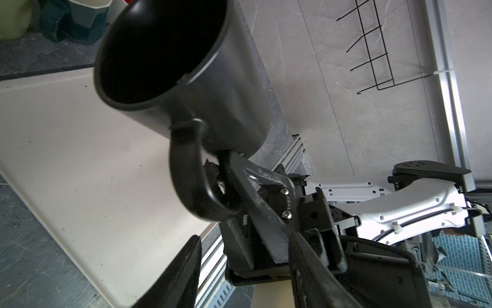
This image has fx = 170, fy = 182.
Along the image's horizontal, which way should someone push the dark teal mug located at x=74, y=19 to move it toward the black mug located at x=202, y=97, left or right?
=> right
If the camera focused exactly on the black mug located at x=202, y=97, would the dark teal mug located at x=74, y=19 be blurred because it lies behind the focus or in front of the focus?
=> behind the focus
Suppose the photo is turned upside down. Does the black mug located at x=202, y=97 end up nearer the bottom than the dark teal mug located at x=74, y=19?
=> no
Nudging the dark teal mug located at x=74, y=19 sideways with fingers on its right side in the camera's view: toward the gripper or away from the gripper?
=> away from the gripper
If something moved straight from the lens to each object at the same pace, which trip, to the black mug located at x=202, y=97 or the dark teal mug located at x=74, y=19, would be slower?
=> the dark teal mug
